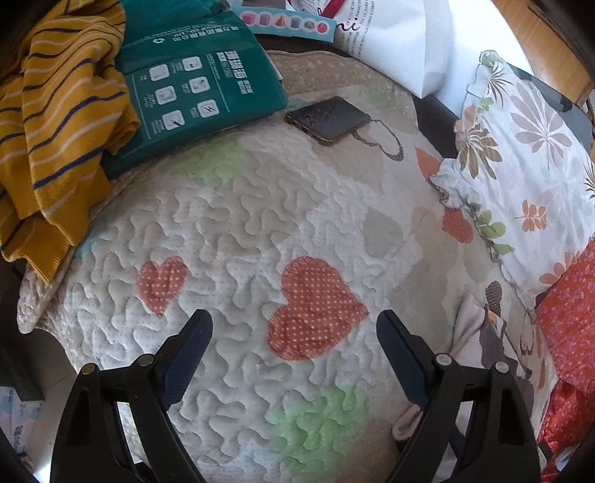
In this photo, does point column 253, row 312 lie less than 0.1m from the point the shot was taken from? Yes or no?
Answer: no
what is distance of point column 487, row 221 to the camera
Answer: Roughly 0.318m from the viewpoint.
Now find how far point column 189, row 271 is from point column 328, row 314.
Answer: My estimate is 0.120m.
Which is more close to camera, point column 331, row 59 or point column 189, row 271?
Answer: Closer: point column 189, row 271
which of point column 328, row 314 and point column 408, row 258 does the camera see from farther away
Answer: Point column 408, row 258 is farther.
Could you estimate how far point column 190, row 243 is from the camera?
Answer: I'd estimate 0.172m.
